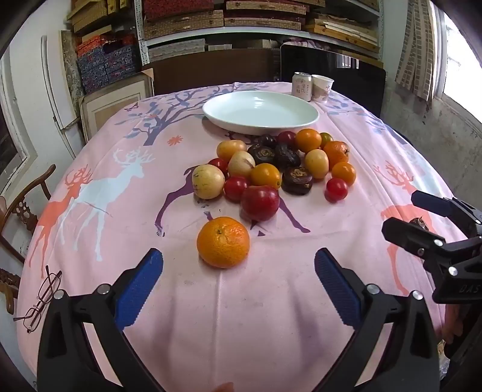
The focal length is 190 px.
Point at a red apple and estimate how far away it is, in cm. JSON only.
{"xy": [260, 202], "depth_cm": 18.4}
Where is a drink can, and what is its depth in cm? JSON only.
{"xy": [302, 86], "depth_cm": 45.8}
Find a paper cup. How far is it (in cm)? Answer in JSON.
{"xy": [322, 85], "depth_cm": 44.4}
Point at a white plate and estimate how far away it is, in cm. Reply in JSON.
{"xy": [240, 112], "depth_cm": 40.7}
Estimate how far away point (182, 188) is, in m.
0.25
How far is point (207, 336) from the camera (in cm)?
12.2
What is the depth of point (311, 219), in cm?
20.3
